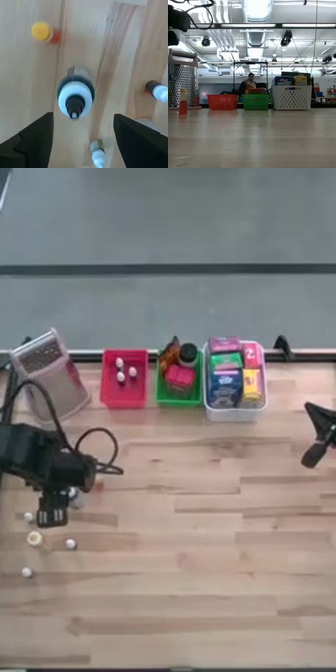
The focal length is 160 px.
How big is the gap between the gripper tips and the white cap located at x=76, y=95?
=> Approx. 0.8 inches
